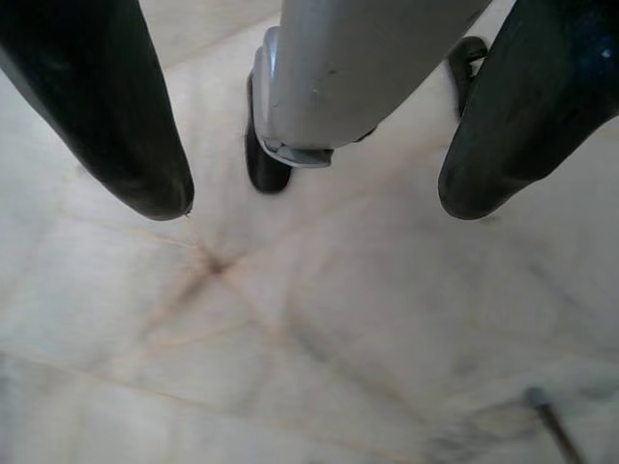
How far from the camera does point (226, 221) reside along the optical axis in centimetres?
58.6

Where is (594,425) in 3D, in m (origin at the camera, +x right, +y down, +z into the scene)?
(0.620, 0.412, 0.828)

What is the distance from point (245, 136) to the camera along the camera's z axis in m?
0.581

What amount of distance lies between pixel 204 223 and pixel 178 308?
13.5 cm

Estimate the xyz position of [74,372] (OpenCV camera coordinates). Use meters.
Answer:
(-0.351, 0.204, 0.570)

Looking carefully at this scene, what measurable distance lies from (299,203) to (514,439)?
27.15 inches

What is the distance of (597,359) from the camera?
84.0cm

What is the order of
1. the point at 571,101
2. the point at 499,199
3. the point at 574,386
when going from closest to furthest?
the point at 571,101 → the point at 499,199 → the point at 574,386

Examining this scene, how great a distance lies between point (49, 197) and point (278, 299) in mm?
367

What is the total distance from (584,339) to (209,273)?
819 millimetres

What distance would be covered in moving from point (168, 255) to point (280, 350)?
22.4 cm

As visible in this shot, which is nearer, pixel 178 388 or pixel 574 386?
pixel 178 388

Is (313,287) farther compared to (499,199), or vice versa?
(313,287)

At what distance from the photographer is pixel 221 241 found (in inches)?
23.06

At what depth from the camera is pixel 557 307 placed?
83.2cm

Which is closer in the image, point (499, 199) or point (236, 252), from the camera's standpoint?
point (499, 199)

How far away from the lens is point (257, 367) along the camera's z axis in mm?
590

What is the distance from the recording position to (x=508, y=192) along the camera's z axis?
0.086 meters

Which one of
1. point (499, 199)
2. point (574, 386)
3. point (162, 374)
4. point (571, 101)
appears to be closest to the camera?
point (571, 101)

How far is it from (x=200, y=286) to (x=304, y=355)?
0.629 ft

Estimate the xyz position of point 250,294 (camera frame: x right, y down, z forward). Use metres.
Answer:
(-0.090, 0.088, 0.590)

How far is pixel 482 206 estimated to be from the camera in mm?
94

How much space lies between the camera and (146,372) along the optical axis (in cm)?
57.8
